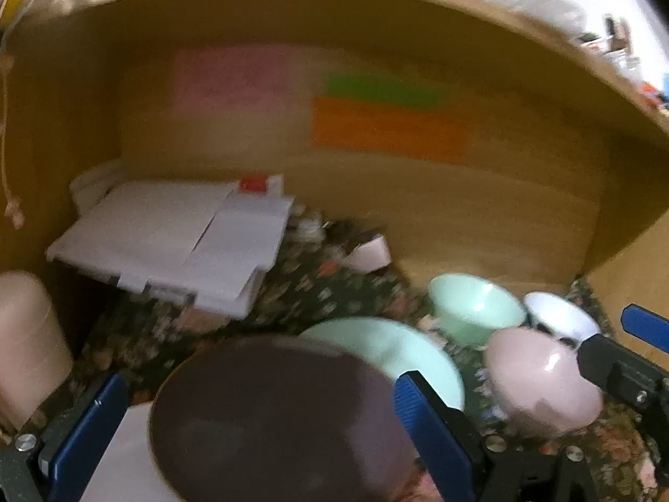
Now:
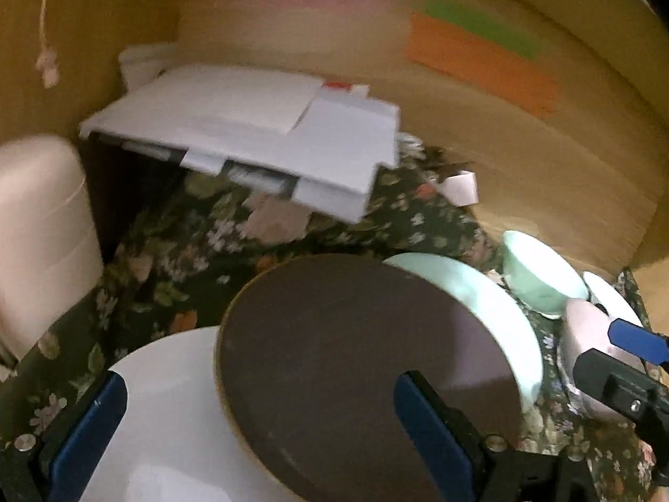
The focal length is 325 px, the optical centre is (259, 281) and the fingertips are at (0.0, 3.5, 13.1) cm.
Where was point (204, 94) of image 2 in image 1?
[133, 220]
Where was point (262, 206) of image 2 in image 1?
[186, 307]
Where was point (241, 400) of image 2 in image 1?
[172, 463]
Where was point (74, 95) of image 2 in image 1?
[38, 228]
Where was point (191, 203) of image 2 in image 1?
[136, 306]
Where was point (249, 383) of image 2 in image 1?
[177, 449]
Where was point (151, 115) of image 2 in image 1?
[94, 242]
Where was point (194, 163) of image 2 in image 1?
[126, 284]
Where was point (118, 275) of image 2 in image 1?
[85, 367]
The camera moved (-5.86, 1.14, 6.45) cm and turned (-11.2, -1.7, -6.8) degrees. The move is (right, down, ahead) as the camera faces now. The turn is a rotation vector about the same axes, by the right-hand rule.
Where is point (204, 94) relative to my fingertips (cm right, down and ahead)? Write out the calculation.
Same point in image 1: (133, 220)
Lens distortion: large, but it mostly cancels out here
Corrected for the turn = (133, 220) rotated by (11.2, 1.7, 6.8) degrees = (149, 137)
Parallax in x = 149 − 204 = -55 px
Pixels from centre = 149 − 259 = -110 px
Depth = (focal length × move right − pixels from centre × move ahead) / parallax = (325 × (-5.86) − (-110) × 6.45) / (-55) = (-1904.5 − (-709.5)) / (-55) = -1195 / (-55) = 21.7 cm
Right of the camera ≈ -4.2 cm
Down from the camera ≈ -14.4 cm
From the fingertips = (right, down, depth) − fingertips = (-4.2, -14.4, 21.7) − (0.0, 3.5, 13.1) = (-4.2, -17.9, 8.6) cm
Would the fingertips close on that exact spot? no
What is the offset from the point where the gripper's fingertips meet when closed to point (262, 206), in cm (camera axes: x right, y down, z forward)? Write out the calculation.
Same point in image 1: (186, 307)
Lens distortion: small
Corrected for the turn = (186, 307) rotated by (11.2, 1.7, 6.8) degrees = (197, 235)
Parallax in x = 197 − 262 = -65 px
Pixels from centre = 197 − 259 = -62 px
Depth = (focal length × move right − pixels from centre × move ahead) / parallax = (325 × (-5.86) − (-62) × 6.45) / (-65) = (-1904.5 − (-399.9)) / (-65) = -1504.6 / (-65) = 23.1 cm
Right of the camera = (x − centre x) × depth / focal length = (262 − 259) × 23.1 / 325 = 0.2 cm
Down from the camera = (y − centre y) × depth / focal length = (206 − 281) × 23.1 / 325 = -5.3 cm
From the fingertips = (right, down, depth) − fingertips = (0.2, -5.3, 23.1) − (0.0, 3.5, 13.1) = (0.2, -8.8, 10.0) cm
Would the fingertips close on that exact spot? no
